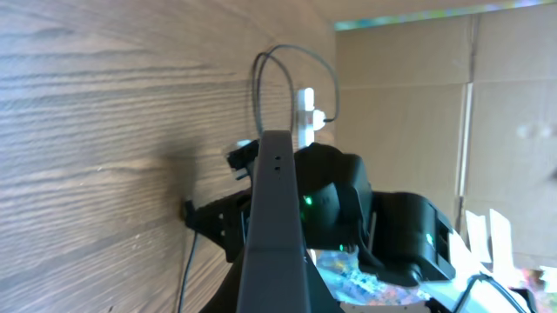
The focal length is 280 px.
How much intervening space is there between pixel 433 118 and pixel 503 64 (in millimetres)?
242

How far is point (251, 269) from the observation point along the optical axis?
0.07 meters

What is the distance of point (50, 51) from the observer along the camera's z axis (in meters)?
0.23

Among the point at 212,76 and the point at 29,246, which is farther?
the point at 212,76

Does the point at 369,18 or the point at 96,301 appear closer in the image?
the point at 96,301

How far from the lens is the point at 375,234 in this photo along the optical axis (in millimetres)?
272

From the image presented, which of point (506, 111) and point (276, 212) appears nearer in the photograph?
point (276, 212)

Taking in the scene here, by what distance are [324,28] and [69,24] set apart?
2.643 feet

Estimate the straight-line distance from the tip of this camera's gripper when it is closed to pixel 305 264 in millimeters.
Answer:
24

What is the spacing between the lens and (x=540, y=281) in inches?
34.53

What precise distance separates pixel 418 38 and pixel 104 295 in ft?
3.49

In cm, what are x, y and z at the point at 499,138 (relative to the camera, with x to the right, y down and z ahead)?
(69.3, -5.7, 87.8)

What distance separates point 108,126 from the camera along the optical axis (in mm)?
271

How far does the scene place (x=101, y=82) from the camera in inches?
10.36

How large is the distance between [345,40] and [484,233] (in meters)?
0.82

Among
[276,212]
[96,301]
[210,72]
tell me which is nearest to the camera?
[276,212]

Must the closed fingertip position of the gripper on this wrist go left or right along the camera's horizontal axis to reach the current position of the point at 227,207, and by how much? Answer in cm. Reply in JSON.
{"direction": "left", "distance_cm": 5.7}

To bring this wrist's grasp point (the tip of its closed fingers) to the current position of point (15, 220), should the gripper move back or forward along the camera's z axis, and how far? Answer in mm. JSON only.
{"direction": "forward", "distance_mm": 114}

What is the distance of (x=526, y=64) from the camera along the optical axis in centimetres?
82.8

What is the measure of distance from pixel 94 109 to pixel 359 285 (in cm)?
116.2

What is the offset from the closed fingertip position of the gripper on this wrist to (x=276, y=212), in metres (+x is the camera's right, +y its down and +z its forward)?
(0.000, -0.016, -0.007)

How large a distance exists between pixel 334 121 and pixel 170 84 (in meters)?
0.82

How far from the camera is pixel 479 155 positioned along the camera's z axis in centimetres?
90.6

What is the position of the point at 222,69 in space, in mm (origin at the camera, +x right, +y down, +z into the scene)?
(-87, -133, 432)

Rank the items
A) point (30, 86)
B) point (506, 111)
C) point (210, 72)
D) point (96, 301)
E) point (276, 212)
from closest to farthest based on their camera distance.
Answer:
point (276, 212) → point (30, 86) → point (96, 301) → point (210, 72) → point (506, 111)

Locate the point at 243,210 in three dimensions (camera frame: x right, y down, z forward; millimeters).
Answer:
(-37, 56, 293)

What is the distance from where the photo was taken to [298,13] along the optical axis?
708 millimetres
